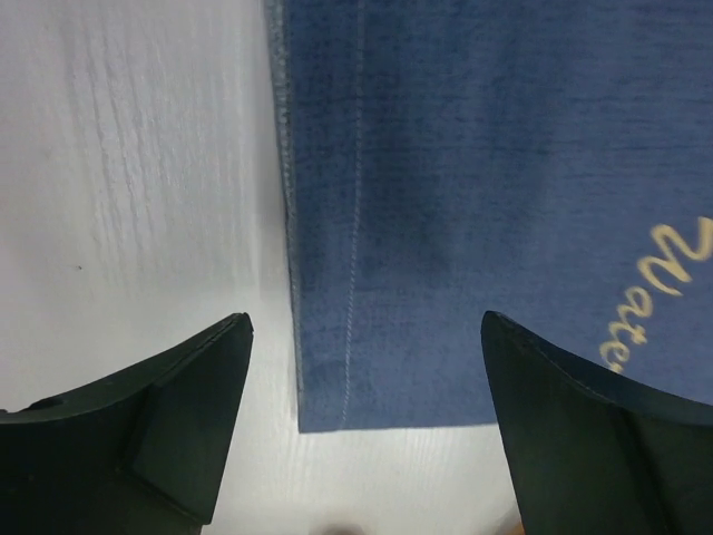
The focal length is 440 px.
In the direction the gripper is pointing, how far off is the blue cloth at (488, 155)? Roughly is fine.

About 4 cm.

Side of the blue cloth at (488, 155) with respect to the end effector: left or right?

Right.

